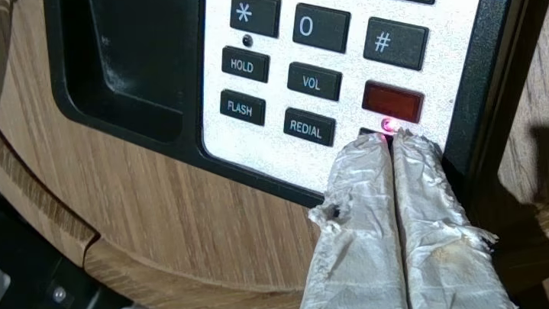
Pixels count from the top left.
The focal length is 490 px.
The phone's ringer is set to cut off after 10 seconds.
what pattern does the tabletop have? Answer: Brown wood grain
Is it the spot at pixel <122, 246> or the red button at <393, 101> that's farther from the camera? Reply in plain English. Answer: That would be the spot at pixel <122, 246>.
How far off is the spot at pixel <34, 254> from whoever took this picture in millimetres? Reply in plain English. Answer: Maybe 459mm.
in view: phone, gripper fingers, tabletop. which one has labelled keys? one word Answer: Phone
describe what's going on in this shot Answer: A black and silver desk phone sits on a wood-look surface, with its lower keys such as HOLD, FLASH and REDIAL visible. Two gripper fingers wrapped in worn silvery material reach in from the bottom, with their tips at the keypad just below a red rectangle.
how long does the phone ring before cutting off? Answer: It rings for 10 seconds before cutting off.
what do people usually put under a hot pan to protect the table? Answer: A trivet
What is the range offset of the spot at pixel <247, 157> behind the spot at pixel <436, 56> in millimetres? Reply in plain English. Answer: 41mm, approximately.
